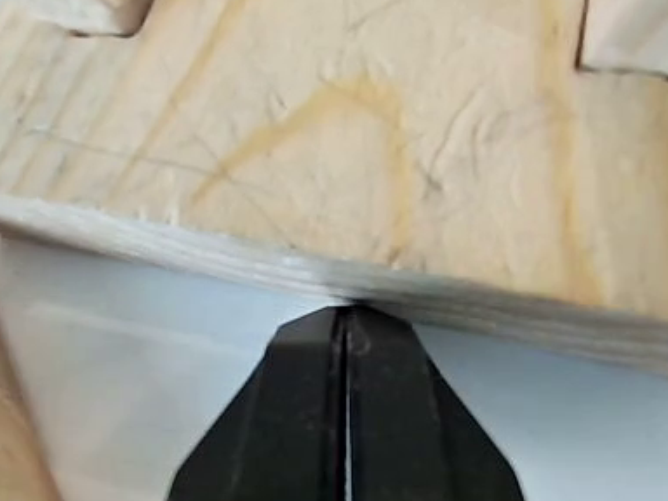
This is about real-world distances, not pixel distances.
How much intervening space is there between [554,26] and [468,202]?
28 mm

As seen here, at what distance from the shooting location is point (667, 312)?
6.2cm

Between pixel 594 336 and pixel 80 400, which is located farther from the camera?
pixel 80 400

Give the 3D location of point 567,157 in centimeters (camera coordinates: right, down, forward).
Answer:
(3.0, -1.2, 6.8)

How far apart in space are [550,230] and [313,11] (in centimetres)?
5.3

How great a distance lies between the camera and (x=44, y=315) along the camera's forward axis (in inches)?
4.70

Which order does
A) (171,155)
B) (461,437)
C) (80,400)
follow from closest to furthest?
(461,437)
(171,155)
(80,400)

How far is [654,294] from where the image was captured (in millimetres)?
62

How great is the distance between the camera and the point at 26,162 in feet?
0.320

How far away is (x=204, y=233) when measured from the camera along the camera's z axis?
3.22 inches

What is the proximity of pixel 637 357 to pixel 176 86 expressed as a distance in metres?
0.087

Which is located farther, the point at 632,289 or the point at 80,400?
the point at 80,400

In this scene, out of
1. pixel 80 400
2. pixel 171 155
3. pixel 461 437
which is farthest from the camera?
pixel 80 400

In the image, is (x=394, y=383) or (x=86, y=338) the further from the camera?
(x=86, y=338)

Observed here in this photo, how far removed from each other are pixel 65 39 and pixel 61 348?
6.3 centimetres

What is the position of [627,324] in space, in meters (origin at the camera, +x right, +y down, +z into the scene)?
(0.037, 0.009, 0.066)

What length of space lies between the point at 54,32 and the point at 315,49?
57 mm

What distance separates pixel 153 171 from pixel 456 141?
0.159 ft

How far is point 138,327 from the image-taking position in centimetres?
11.3

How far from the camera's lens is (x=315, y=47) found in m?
0.088

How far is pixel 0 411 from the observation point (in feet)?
0.333

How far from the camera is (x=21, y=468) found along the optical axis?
0.097m

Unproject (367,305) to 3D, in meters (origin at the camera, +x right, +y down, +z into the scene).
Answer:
(0.006, 0.010, 0.090)
